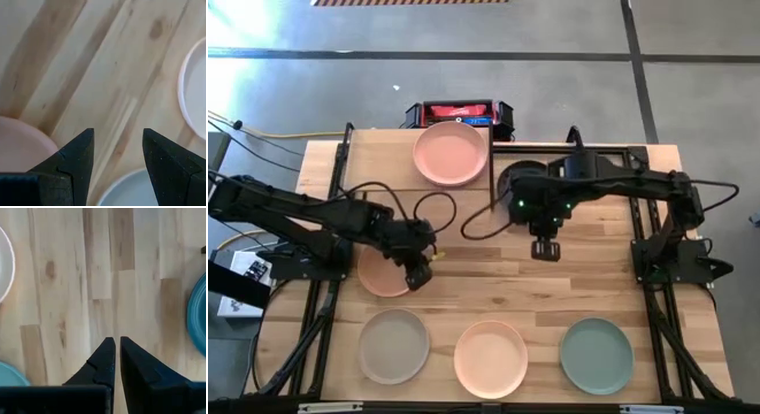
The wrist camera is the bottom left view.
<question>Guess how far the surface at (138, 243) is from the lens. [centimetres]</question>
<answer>Approx. 34.6 centimetres.</answer>
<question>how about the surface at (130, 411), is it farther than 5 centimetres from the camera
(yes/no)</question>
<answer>Yes.</answer>
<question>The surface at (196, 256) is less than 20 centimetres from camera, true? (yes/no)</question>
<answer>No.</answer>
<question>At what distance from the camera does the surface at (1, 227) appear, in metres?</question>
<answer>Approx. 0.347 metres.</answer>
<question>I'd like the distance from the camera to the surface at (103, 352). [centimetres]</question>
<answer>Approx. 8.4 centimetres.</answer>
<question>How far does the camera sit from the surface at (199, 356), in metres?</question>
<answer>Approx. 0.368 metres.</answer>
